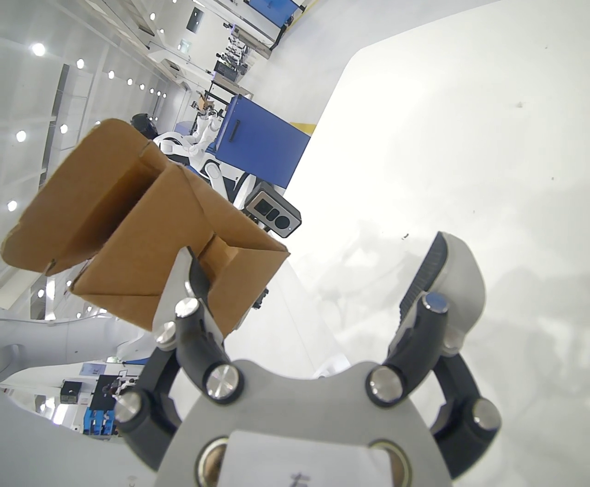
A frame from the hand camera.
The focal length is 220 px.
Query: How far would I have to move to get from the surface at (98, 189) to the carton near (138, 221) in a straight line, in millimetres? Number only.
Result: 22
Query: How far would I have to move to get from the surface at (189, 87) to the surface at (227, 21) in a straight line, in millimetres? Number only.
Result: 1724
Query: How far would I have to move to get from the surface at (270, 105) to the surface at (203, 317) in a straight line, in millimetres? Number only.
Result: 4124
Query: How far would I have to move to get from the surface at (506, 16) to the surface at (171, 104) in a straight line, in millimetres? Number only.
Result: 6971
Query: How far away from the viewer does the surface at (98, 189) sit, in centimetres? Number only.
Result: 9.5
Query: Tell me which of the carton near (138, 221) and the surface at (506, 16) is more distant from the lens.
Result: surface at (506, 16)
